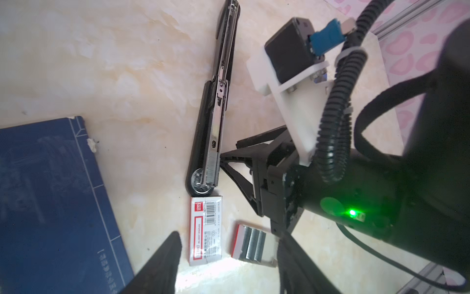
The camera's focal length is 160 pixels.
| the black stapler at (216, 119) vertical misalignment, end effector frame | 2.4 cm up |
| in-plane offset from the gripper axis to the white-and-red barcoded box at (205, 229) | 2.6 cm left / 8.1 cm down |
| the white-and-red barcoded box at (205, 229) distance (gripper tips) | 11.1 cm |
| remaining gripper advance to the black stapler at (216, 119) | 13.4 cm |
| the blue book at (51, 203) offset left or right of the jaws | 15.0 cm left |
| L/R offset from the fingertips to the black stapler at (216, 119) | 1.3 cm left |
